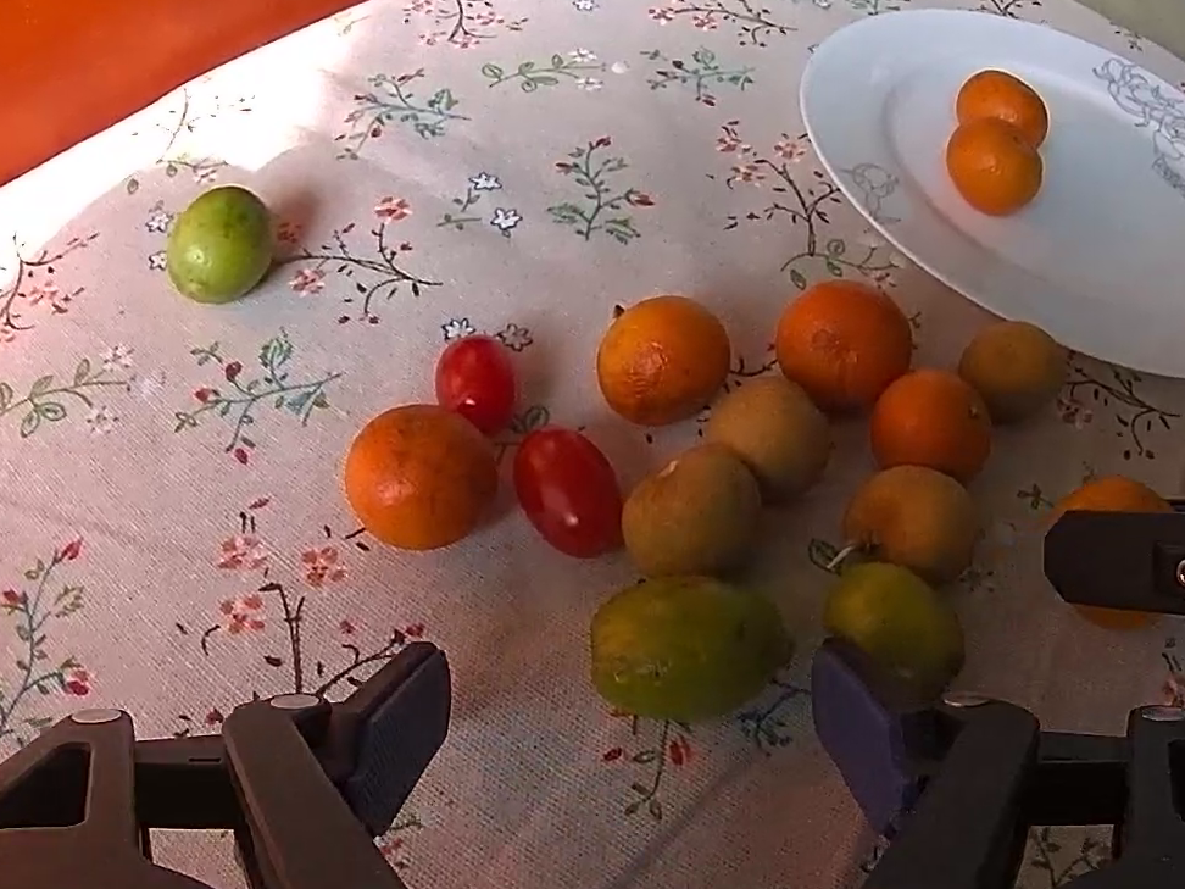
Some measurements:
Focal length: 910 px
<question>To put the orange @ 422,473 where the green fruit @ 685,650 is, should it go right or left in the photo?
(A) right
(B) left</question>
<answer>A</answer>
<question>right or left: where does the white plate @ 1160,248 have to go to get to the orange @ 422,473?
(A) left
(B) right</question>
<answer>A</answer>
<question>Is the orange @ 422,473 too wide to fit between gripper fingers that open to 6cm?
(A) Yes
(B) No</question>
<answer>B</answer>
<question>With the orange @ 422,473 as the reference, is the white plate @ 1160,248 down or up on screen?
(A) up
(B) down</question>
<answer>A</answer>
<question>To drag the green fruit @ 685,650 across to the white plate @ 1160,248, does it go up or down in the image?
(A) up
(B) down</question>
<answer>A</answer>
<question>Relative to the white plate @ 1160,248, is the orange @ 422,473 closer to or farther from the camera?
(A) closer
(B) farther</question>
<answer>A</answer>
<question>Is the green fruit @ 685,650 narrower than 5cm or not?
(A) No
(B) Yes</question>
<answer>B</answer>
